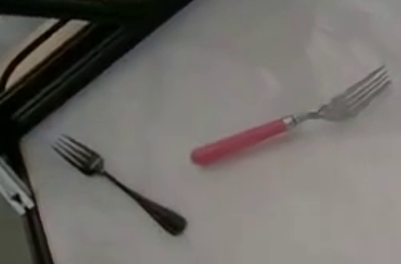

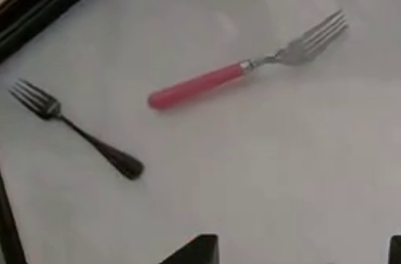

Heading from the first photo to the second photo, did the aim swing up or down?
Down
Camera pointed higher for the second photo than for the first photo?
No
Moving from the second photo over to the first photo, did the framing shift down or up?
Up
